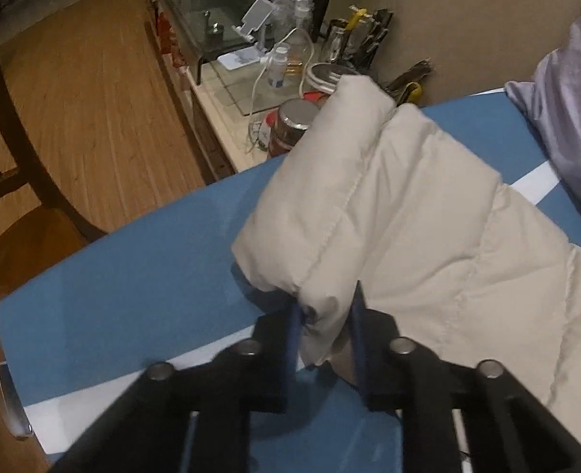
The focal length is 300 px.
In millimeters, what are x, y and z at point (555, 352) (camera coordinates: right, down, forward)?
(164, 79, 119)

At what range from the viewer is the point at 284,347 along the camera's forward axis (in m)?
0.083

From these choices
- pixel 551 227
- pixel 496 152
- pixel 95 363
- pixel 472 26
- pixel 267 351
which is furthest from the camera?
pixel 472 26

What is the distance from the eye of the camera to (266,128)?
0.588 m

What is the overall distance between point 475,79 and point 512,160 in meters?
0.358

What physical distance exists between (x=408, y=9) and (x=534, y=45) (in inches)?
11.91

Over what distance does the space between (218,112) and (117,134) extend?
0.682 meters

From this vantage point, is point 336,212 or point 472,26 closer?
point 336,212

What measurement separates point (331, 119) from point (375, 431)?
0.150 meters

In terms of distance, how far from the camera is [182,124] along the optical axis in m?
1.078

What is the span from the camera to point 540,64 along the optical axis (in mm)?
234

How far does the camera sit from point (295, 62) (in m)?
0.566

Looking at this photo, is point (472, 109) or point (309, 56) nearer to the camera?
point (472, 109)

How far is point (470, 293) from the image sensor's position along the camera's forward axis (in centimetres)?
13.2

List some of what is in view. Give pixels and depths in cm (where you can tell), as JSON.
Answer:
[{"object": "blue sheet", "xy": [135, 300], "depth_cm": 12.7}, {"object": "cream puffer jacket", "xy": [447, 232], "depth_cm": 13.5}, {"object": "jacket sleeve", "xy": [322, 242], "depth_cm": 11.1}, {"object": "cluttered side table", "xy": [255, 65]}]

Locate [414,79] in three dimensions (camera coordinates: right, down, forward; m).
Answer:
(0.267, -0.347, 0.544)

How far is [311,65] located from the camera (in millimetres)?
575

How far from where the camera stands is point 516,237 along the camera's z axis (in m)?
0.147
